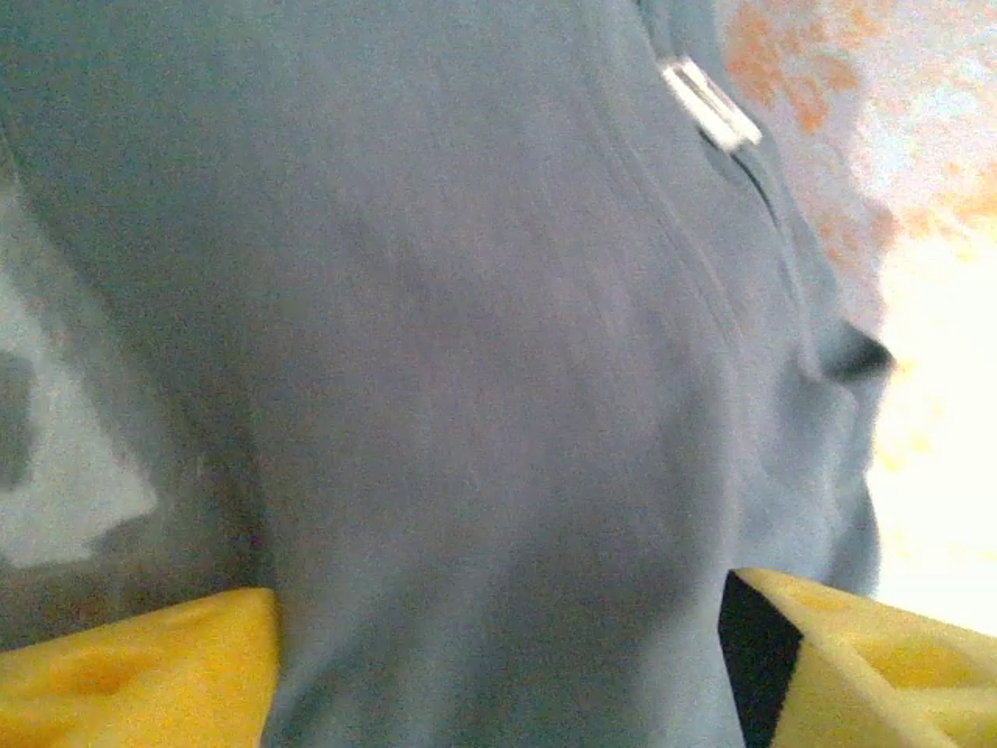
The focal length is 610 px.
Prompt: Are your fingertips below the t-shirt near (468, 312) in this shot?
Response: Yes

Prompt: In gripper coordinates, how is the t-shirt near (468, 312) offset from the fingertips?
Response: Left 0.005 m, up 0.038 m and forward 0.023 m

